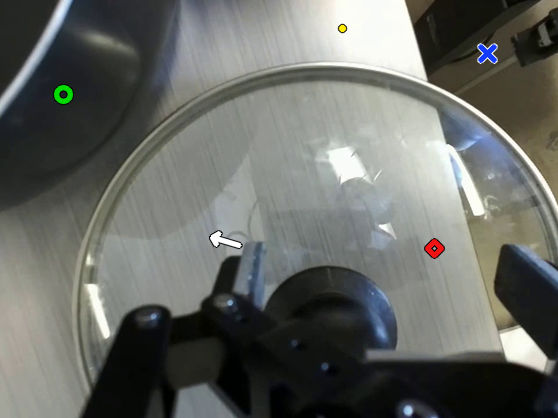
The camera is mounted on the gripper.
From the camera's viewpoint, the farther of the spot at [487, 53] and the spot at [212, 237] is the spot at [487, 53].
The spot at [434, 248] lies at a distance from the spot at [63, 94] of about 18 cm.
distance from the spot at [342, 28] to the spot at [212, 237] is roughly 13 cm
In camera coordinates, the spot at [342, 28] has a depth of 22 cm.
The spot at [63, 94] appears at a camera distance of 13 cm.
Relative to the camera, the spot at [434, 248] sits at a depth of 21 cm.
